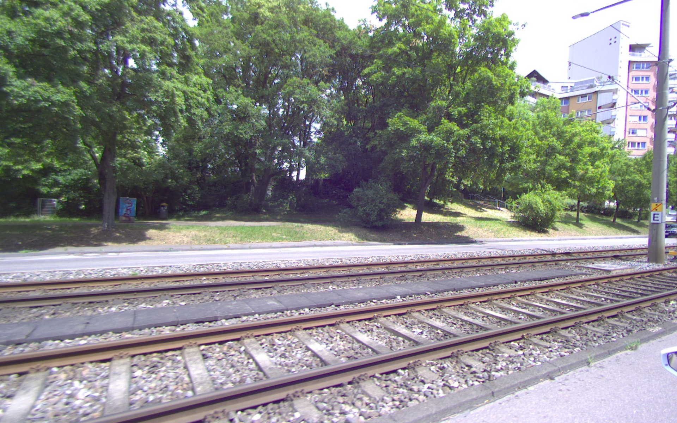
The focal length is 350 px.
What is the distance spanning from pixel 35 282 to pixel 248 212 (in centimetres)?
1954

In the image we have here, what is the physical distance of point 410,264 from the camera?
10143 millimetres

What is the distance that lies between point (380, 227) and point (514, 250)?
28.0 feet

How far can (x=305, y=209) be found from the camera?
27.1 m

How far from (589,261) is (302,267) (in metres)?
9.15

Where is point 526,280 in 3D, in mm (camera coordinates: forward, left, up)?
(8152, -4348, -1502)

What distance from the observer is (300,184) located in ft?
107

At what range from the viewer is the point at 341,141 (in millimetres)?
24941

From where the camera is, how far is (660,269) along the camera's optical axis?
10.5m

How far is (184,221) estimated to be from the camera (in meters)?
19.2

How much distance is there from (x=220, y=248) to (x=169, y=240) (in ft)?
9.79

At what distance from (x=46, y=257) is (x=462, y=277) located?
36.4ft

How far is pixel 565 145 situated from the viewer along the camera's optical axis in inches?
1250

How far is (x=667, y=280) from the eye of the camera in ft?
29.1

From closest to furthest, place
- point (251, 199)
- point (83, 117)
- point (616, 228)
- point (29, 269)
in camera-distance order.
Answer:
point (29, 269)
point (83, 117)
point (251, 199)
point (616, 228)

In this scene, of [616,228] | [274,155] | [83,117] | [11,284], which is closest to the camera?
[11,284]

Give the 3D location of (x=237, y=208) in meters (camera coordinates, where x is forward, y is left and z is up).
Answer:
(26.63, 7.95, 0.42)

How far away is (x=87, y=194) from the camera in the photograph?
80.3 ft

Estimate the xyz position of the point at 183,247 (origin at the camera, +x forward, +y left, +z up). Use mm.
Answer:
(13118, 5963, -1216)

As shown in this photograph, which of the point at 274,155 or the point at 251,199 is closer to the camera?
the point at 274,155

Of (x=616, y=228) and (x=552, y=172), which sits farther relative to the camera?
(x=616, y=228)

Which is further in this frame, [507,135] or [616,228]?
[616,228]

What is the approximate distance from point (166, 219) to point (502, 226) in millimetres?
23880
